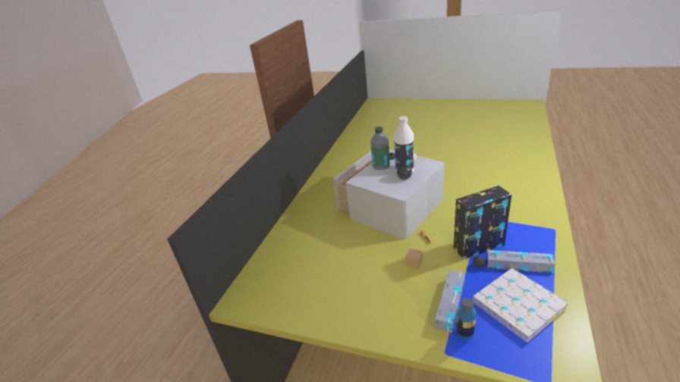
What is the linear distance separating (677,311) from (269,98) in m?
2.210

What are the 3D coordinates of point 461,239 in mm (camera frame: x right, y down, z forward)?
(394, 159, 1305)

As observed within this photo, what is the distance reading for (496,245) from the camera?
1.347 m

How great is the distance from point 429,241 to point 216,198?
0.732m

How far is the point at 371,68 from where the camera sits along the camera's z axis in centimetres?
258.1

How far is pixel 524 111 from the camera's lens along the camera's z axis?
2246 millimetres

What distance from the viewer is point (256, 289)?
1.319 meters

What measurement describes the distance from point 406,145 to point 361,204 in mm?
273

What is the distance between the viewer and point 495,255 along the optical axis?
1274mm

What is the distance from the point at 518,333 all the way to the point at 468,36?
5.852ft

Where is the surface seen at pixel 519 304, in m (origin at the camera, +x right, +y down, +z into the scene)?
(0.502, 0.317, 1.122)

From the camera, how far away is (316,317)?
3.919 ft

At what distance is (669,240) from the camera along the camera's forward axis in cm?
229.1

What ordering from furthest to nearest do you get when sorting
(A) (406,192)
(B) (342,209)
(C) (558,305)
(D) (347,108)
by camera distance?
(D) (347,108)
(B) (342,209)
(A) (406,192)
(C) (558,305)

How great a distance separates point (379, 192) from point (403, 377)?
91.2 cm

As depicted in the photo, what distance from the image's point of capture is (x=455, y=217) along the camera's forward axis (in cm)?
129.7

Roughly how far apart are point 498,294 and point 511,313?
2.77 inches

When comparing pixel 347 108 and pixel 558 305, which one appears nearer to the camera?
pixel 558 305

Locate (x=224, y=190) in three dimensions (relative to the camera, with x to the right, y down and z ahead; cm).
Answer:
(-36.7, -0.1, 127.0)

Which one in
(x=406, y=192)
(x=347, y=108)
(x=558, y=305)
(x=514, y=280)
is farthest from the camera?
(x=347, y=108)

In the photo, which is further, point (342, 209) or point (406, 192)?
point (342, 209)

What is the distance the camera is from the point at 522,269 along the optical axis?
4.122ft
